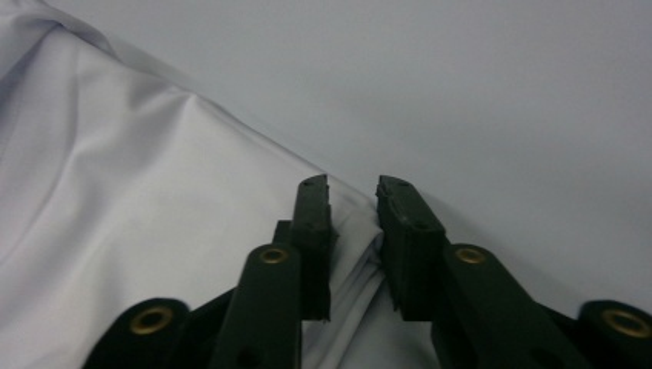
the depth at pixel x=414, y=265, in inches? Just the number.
2.8
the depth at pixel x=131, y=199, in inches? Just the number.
4.3
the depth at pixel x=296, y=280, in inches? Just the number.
2.4
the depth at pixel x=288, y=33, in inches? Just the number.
6.2
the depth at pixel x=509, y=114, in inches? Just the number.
4.6
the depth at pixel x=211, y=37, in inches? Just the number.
6.5
